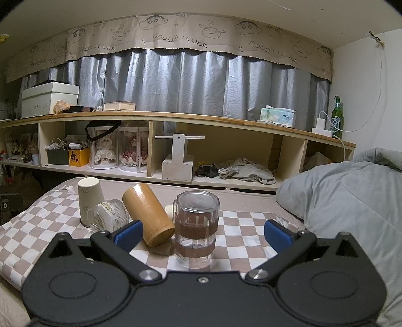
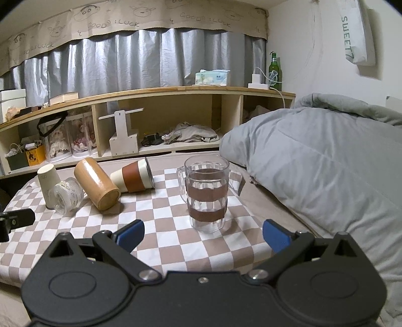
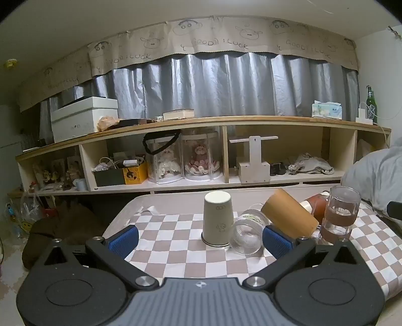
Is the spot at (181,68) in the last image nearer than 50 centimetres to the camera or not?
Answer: No.
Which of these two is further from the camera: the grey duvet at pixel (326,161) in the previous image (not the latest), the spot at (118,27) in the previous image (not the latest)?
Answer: The spot at (118,27) in the previous image (not the latest).
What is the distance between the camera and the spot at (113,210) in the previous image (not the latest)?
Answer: 39.3 centimetres.
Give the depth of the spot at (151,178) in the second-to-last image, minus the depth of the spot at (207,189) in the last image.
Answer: -35.8 centimetres.
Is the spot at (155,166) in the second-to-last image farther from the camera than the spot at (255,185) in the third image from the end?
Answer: No.
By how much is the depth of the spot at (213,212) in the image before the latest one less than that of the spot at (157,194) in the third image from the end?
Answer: 35.9 centimetres.
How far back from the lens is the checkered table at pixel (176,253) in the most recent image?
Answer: 37.9 centimetres.
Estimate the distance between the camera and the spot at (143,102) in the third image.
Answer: 104.1 centimetres.
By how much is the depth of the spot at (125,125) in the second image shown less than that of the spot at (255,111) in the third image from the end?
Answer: 28.9 centimetres.
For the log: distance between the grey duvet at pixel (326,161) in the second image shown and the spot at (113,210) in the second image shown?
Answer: 53.6 centimetres.
